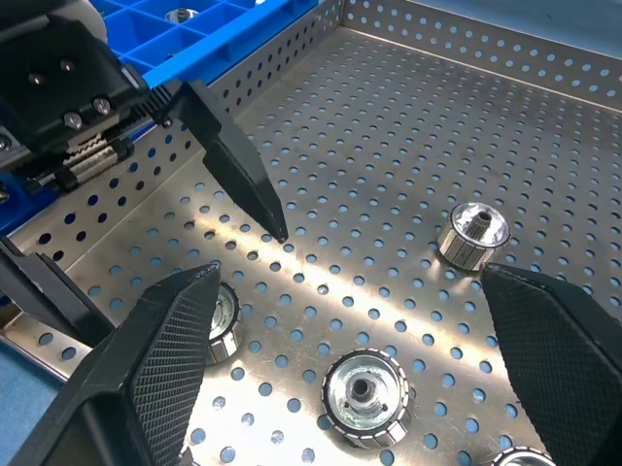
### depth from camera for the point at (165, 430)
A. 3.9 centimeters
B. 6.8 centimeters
B

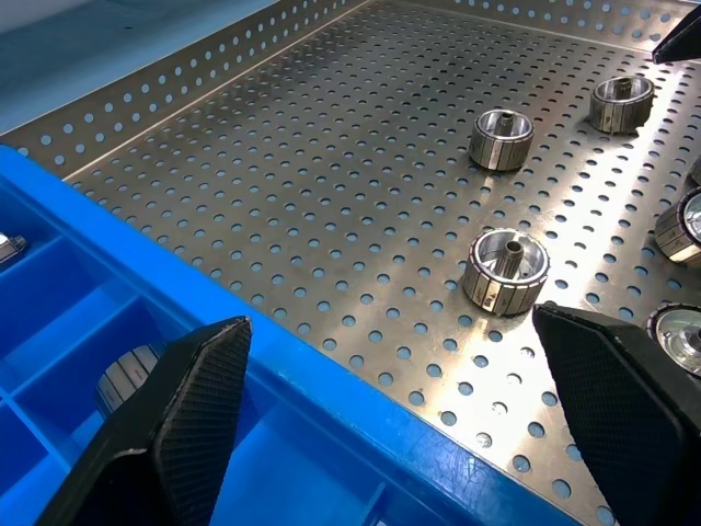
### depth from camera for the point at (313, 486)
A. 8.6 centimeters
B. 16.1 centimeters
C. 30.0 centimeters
B

